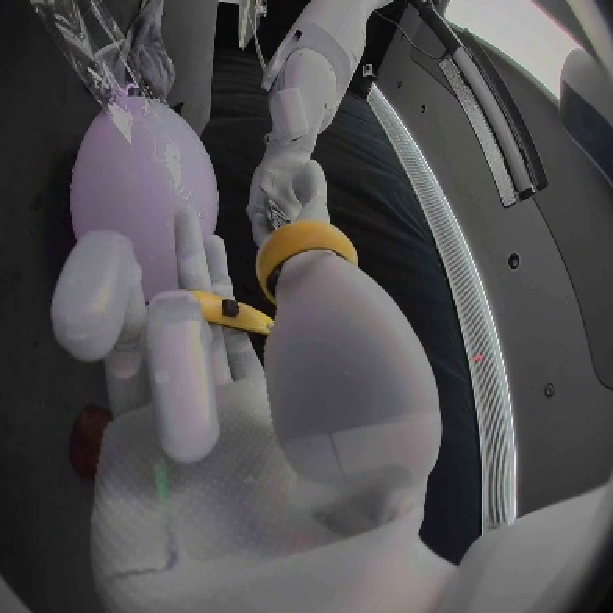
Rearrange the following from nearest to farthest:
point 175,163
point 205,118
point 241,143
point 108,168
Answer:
point 108,168, point 175,163, point 205,118, point 241,143

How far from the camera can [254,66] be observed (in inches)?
60.97

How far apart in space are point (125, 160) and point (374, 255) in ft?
3.865

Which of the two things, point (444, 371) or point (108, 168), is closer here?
point (108, 168)

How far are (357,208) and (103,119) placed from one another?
1.286 metres

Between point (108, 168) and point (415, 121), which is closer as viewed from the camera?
point (108, 168)

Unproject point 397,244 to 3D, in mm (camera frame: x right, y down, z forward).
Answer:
(593, -302, 1275)

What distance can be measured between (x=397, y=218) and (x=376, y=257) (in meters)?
0.440

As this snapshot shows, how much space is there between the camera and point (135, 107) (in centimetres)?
9.6

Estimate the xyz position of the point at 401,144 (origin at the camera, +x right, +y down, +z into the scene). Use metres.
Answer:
(0.973, -1.224, 1.727)

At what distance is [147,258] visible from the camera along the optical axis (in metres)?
0.135

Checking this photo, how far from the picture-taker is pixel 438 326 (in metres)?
1.178

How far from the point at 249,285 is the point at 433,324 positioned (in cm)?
106.8

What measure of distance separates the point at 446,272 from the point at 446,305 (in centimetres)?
21.7

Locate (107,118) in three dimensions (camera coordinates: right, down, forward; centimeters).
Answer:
(-15.0, -11.5, 8.6)

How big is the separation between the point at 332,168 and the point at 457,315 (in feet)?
3.818

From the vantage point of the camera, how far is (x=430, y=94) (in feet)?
4.429

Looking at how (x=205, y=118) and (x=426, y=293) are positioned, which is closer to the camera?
(x=205, y=118)

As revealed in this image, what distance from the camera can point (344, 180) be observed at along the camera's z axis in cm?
128.0

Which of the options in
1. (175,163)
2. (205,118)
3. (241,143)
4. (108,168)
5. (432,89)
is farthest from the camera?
(432,89)

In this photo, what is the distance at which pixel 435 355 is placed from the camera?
1.086m

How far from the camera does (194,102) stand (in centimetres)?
40.4

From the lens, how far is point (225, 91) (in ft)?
3.987
